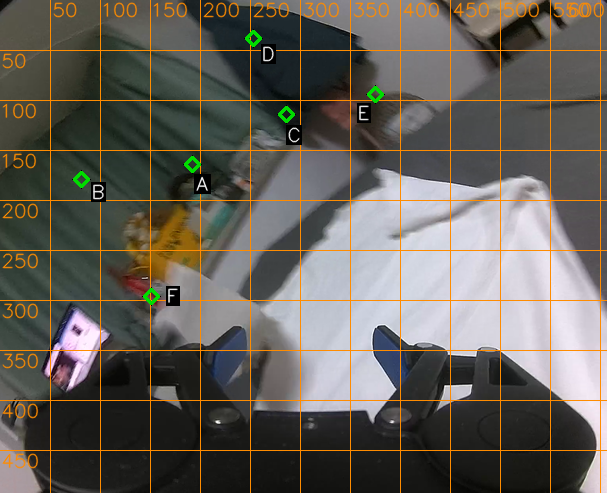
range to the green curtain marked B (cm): 123.6
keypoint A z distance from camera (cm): 155.6
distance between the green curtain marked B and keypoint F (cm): 83.4
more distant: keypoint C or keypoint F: keypoint C
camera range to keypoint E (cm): 149.9
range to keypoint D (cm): 109.8
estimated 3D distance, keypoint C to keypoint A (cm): 62.8
